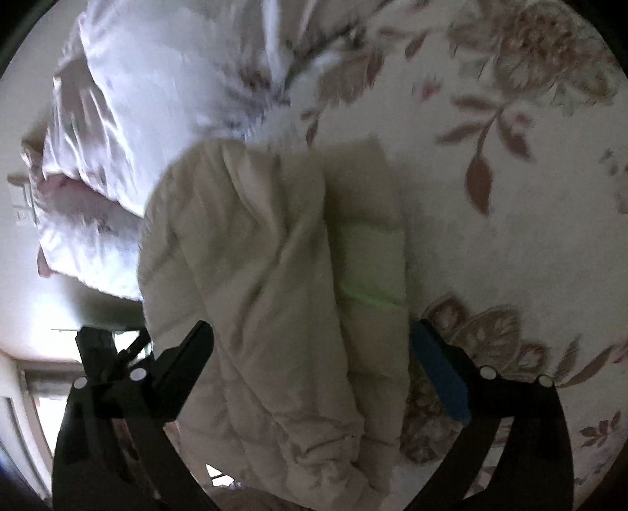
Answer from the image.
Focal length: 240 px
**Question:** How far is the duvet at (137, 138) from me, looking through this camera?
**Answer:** Roughly 20.1 cm.

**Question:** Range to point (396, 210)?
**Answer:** That's 14.1 cm.

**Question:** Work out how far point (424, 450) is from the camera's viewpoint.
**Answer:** I'd estimate 12.9 cm.

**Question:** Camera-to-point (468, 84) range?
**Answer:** It's roughly 11.8 cm from the lens.

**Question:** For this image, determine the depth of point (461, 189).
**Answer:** Maybe 13.2 cm.

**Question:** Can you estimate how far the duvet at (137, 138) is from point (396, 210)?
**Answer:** About 28.6 cm.

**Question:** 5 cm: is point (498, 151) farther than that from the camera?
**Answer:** yes

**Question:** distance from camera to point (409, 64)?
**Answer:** Around 14.8 cm.

